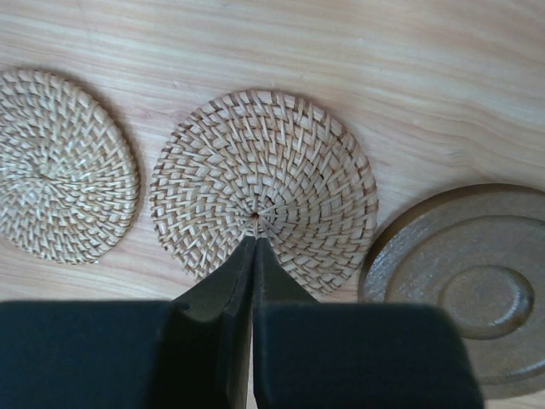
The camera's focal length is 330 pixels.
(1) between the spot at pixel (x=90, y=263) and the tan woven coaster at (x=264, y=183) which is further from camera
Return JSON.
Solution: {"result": "spot at pixel (x=90, y=263)"}
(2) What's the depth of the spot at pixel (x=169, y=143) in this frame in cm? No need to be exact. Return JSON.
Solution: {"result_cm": 15}
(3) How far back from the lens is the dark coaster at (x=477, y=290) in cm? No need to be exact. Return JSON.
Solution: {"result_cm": 15}
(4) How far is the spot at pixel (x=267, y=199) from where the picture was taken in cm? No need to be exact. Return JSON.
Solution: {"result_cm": 15}
